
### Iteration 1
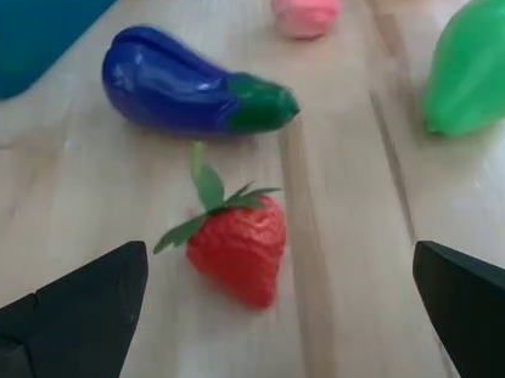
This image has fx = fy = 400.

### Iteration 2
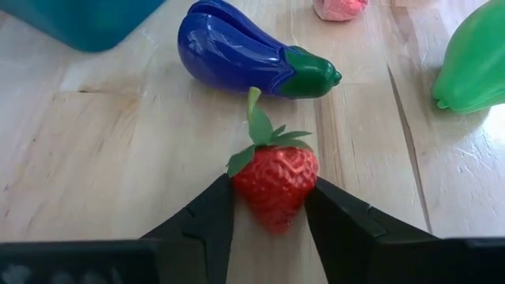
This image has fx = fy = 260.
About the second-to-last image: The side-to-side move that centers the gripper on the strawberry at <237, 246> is 1.5cm left.
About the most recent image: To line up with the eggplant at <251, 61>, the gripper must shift left.
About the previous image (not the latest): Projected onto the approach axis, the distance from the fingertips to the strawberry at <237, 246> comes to 0.5cm.
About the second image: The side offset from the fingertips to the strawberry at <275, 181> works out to 0.2cm left.
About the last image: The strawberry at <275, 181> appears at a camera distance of 8.9cm.
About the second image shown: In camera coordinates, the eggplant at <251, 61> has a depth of 10.9cm.
